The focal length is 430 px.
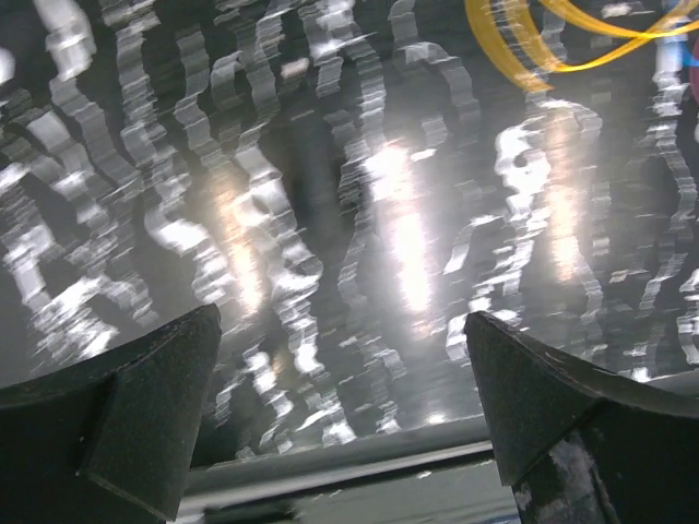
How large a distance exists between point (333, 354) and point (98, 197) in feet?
0.587

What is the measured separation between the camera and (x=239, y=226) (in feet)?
0.874

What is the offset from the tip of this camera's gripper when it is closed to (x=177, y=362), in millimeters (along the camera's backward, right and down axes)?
(40, -43, 6)

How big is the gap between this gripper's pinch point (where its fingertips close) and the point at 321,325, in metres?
0.143

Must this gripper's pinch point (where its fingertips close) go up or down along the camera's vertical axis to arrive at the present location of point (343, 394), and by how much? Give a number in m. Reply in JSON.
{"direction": "down", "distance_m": 0.073}

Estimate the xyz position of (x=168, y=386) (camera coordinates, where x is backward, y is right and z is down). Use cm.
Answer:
(-10.4, -4.5, 3.0)

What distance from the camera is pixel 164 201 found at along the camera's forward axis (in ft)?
0.850

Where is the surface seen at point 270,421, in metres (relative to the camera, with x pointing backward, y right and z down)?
(-0.308, -0.059, 0.113)

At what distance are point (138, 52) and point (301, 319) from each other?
0.606 feet

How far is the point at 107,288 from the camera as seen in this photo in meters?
0.272

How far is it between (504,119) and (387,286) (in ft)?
0.417

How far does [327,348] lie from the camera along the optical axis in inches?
11.59

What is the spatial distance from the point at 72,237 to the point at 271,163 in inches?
5.21

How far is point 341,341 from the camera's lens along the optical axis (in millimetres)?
293

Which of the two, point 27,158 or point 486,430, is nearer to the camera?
point 27,158

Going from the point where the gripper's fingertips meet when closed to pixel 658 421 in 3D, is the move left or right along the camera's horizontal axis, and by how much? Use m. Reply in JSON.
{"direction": "right", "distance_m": 0.046}

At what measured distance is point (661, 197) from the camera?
279mm

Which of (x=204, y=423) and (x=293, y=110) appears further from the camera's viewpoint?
(x=204, y=423)

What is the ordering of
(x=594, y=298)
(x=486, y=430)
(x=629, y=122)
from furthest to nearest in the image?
(x=486, y=430)
(x=594, y=298)
(x=629, y=122)

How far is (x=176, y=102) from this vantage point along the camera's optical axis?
0.800 ft

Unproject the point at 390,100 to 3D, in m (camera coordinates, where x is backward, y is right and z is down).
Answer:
(-0.252, 0.023, -0.098)

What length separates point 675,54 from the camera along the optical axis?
0.254 m

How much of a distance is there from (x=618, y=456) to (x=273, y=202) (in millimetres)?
227

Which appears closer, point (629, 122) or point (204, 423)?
point (629, 122)

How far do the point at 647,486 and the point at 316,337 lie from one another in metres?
0.238

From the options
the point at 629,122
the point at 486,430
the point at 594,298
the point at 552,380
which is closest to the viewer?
the point at 552,380

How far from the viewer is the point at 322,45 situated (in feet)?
0.790
